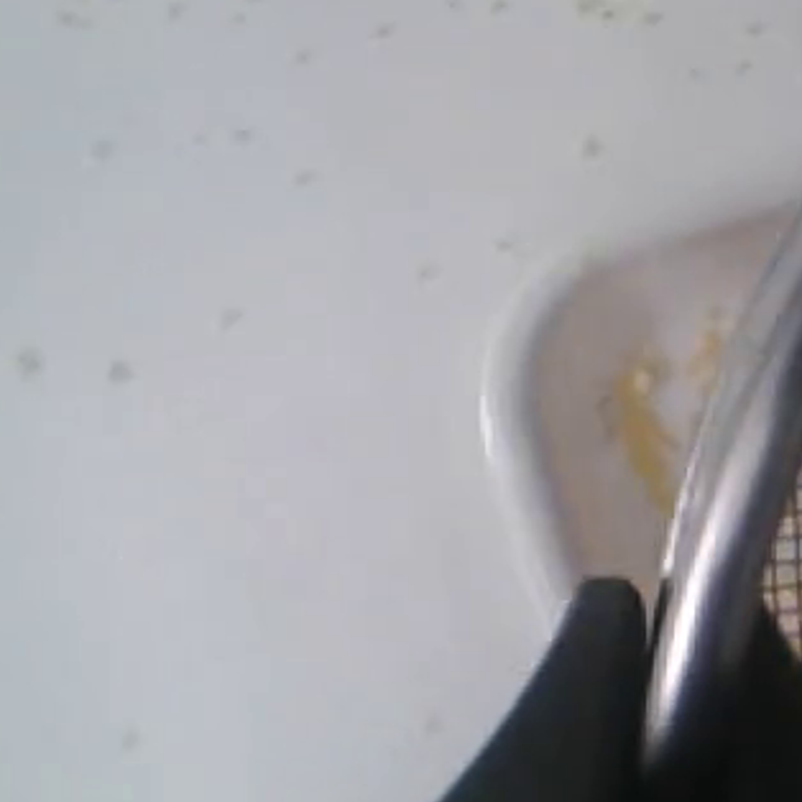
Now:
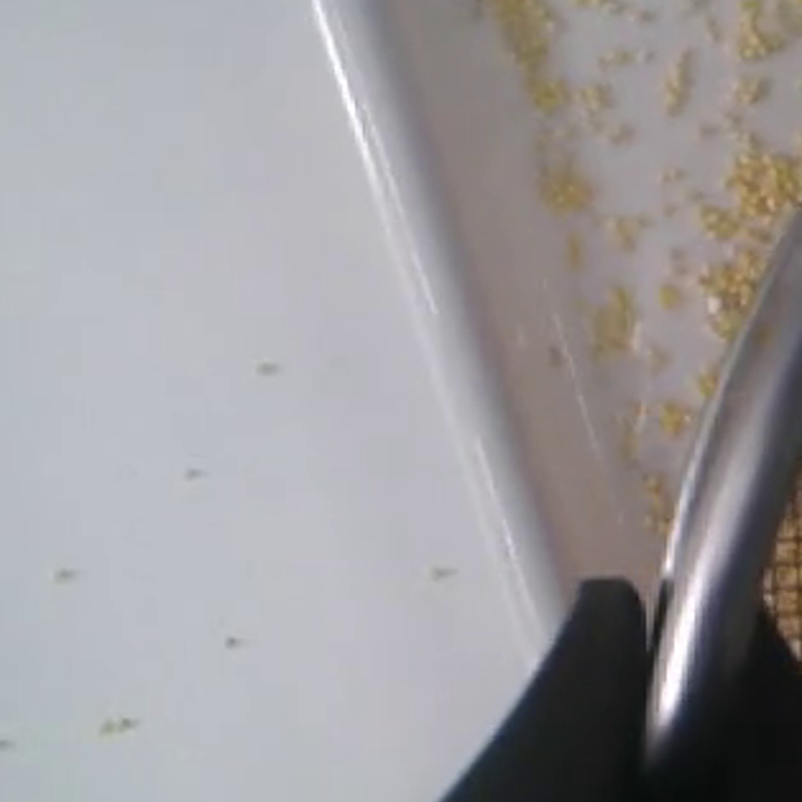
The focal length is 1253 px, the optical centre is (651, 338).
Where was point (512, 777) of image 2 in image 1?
on the gripper
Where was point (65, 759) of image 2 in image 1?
out of view
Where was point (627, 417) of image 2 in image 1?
hidden
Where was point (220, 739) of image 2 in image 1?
out of view
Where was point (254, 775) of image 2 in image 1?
out of view
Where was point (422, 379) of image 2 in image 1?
hidden
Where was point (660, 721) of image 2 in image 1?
on the gripper
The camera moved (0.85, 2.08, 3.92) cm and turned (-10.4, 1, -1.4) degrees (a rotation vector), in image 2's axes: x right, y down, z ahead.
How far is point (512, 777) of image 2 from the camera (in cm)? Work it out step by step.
Same point in image 1: it moves with the camera, so can't triangulate
Depth by eye ≈ 8.3 cm
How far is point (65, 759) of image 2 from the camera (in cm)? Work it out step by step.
Same point in image 1: out of view, so can't triangulate
Depth by eye ≈ 17.7 cm
